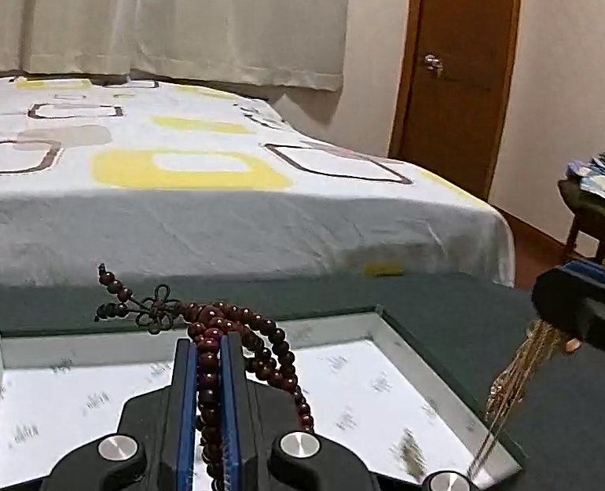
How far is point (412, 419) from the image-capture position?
352 mm

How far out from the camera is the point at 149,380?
339mm

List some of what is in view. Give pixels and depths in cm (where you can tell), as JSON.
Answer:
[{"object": "bed", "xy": [45, 177], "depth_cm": 53.9}, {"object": "gold chain", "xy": [513, 381]}, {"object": "dark red wooden bead strand", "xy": [266, 349]}, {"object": "white-lined tray", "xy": [477, 413], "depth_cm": 32.4}]

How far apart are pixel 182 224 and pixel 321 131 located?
1734mm

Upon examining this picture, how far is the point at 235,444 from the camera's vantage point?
8.1 cm

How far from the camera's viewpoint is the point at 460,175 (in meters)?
2.616

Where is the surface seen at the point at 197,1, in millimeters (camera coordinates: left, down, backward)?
(374, -945, -1664)

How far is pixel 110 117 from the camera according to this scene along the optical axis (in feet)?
3.142

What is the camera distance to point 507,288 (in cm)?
64.3

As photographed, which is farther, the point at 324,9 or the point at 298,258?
the point at 324,9

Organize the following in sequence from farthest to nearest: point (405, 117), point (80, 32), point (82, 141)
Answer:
point (405, 117), point (80, 32), point (82, 141)

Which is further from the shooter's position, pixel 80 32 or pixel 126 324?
pixel 80 32

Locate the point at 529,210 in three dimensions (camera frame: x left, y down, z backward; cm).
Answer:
(-133.5, -18.8, -258.8)

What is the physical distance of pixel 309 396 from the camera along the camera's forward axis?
14.16 inches

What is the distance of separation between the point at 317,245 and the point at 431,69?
1.964 meters

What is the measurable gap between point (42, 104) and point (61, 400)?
102.5 centimetres

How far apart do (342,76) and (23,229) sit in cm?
182.9

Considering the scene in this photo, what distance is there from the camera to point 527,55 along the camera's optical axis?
243.1 centimetres
